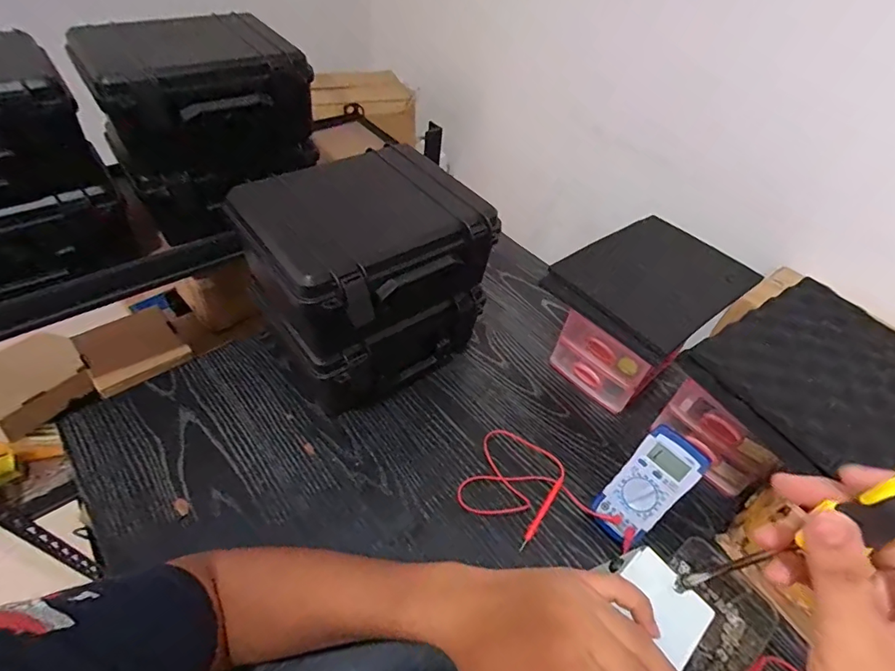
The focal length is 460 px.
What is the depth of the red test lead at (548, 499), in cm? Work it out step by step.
Opposite edges: (482, 446), (630, 547)
Actual span ≈ 22.3 cm
Apparent span = √((630 − 482)² + (547 − 446)²) = 179 px
Distance from the camera = focal length × actual span / apparent span = 460 × 22.3 / 179 = 57.3 cm
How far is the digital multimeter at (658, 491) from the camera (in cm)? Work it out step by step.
Opposite edges: (689, 441), (606, 534)
Actual span ≈ 14.6 cm
Apparent span = √((689 − 606)² + (534 − 441)²) = 125 px
Distance from the camera = focal length × actual span / apparent span = 460 × 14.6 / 125 = 53.7 cm
